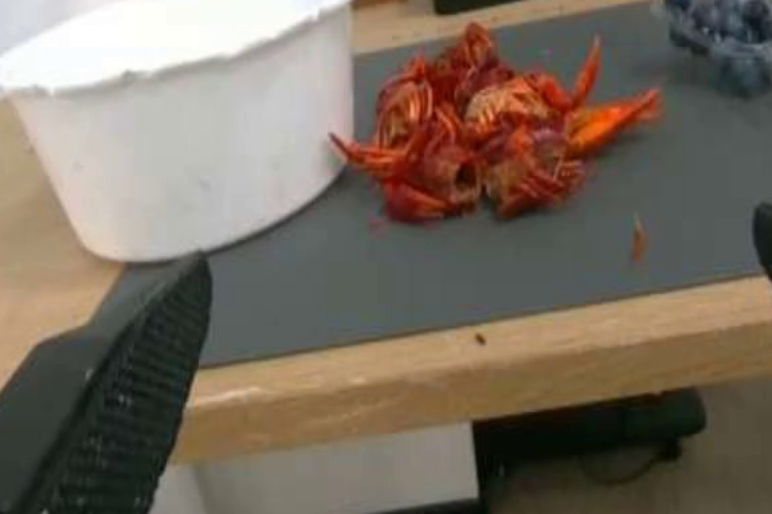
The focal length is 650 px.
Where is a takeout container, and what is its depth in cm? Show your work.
Location: (180, 108)
Edges: (41, 163), (352, 67)
Size in pixels = √((352 − 41)² + (163 − 67)²) = 325 px
Physical size ≈ 18.5 cm
Depth = focal length × physical size / size in pixels = 650 × 18.5 / 325 = 37.0 cm
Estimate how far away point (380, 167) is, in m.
0.396
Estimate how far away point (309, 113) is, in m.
0.384
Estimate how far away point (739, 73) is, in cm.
42.5
